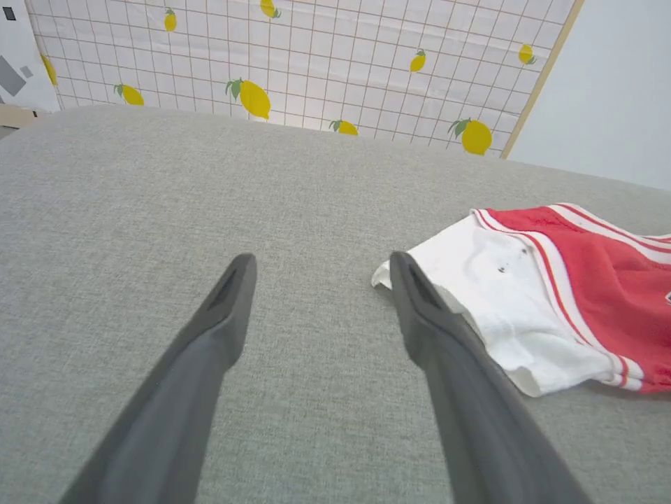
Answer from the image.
Q: Guess how far the spot at x=143, y=242 is from the lens. In mm, please.
A: Maybe 215 mm.
Q: Which one is more distant from the lens: the spot at x=169, y=31 or the spot at x=571, y=375?
A: The spot at x=169, y=31 is the farther one.
Q: The spot at x=156, y=274 — depth, in mm?
A: It's 199 mm away.
Q: The spot at x=185, y=49 vs the spot at x=465, y=388, which is nearer the lens?
A: I'd say the spot at x=465, y=388.
Q: What's the distance from my viewpoint to the spot at x=333, y=318, in mm?
A: The depth is 196 mm.
Q: Could you work out the distance between the spot at x=156, y=274 and the spot at x=571, y=375, in mm?
A: 243 mm
